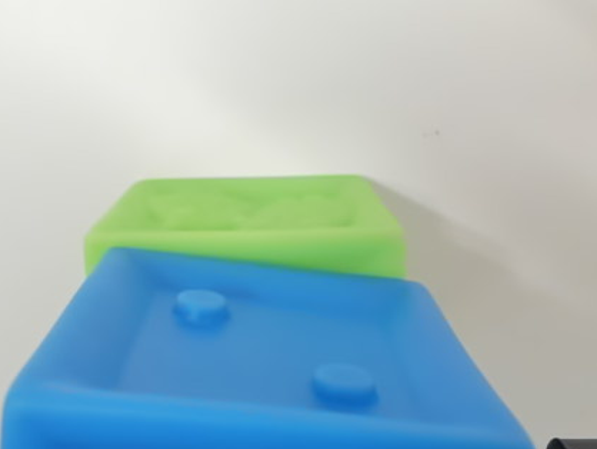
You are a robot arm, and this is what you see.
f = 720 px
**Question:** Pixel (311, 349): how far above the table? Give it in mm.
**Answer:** 81

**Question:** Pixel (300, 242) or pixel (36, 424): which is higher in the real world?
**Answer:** pixel (36, 424)

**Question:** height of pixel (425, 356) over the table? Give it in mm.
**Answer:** 81

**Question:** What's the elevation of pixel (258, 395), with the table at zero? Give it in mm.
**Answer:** 94

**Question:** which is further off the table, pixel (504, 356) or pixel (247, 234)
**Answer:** pixel (247, 234)

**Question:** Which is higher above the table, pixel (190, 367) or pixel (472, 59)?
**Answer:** pixel (190, 367)

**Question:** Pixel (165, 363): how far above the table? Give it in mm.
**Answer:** 89

